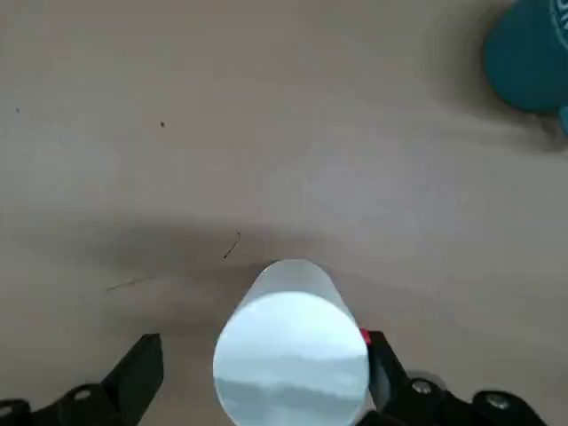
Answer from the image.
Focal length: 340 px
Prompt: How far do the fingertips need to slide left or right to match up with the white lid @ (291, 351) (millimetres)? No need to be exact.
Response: Right: 11 mm

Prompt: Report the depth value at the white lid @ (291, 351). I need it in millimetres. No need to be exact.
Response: Roughly 122 mm

